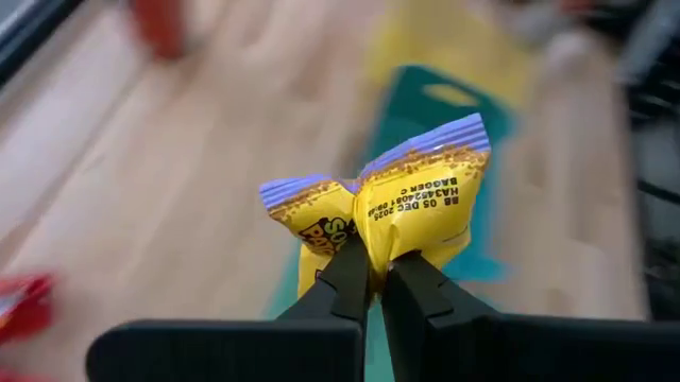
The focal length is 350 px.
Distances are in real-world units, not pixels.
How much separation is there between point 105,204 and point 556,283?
0.473 meters

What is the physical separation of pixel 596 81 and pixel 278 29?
20.26 inches

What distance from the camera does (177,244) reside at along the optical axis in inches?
12.09

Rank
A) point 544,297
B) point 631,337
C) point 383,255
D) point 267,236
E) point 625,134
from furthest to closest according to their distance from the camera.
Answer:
point 625,134 > point 544,297 > point 267,236 > point 383,255 > point 631,337

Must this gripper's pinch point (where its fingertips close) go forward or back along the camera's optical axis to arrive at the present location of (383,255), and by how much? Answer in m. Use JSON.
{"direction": "back", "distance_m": 0.021}

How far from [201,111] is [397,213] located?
12.90 inches

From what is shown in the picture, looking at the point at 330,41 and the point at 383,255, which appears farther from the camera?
the point at 330,41

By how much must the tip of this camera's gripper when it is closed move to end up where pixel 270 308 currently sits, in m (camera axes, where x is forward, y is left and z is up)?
(0.195, 0.074, -0.082)

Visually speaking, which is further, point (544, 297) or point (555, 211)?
point (555, 211)

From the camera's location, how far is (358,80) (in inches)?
17.01

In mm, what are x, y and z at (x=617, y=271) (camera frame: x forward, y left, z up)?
(420, -340, -95)

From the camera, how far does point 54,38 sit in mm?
350

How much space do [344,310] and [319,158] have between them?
32.1cm

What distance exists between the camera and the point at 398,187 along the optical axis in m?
0.098

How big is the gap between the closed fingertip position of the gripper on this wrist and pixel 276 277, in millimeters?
228

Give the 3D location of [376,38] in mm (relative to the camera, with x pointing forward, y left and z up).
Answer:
(467, -47, 212)

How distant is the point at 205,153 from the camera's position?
346mm

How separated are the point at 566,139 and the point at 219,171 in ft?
1.541

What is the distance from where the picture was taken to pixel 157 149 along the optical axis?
335 millimetres

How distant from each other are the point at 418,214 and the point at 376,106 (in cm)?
35.0

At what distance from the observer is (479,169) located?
94mm

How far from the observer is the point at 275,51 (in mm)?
416

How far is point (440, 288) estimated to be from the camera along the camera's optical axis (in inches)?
2.78

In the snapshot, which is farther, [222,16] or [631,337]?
[222,16]

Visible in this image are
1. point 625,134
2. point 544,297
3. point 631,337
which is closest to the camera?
point 631,337

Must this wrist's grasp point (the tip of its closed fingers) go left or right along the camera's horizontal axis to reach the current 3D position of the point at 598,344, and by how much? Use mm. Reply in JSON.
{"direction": "right", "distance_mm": 17}

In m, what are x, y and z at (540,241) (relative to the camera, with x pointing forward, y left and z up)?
(0.408, -0.236, -0.057)
